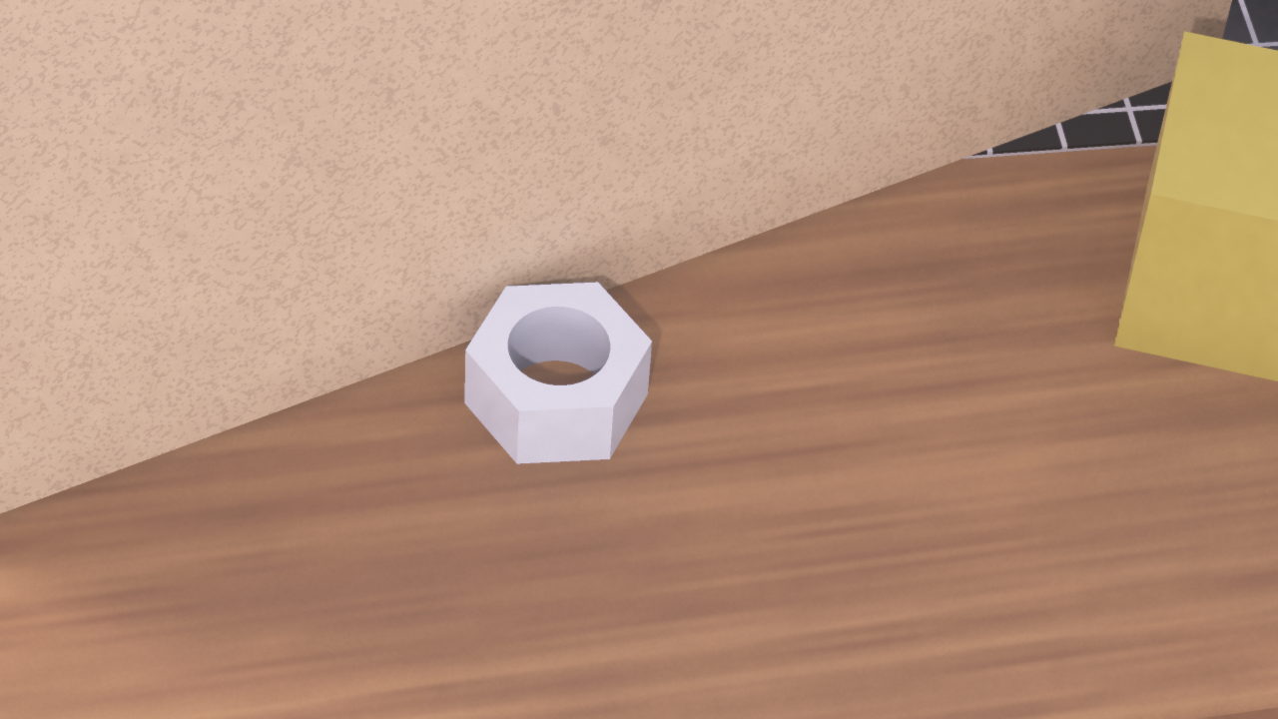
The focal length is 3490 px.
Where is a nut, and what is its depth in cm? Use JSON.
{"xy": [562, 336], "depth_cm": 70.4}
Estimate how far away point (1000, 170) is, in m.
0.750
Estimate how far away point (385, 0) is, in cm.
62.4
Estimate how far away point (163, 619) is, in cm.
66.5
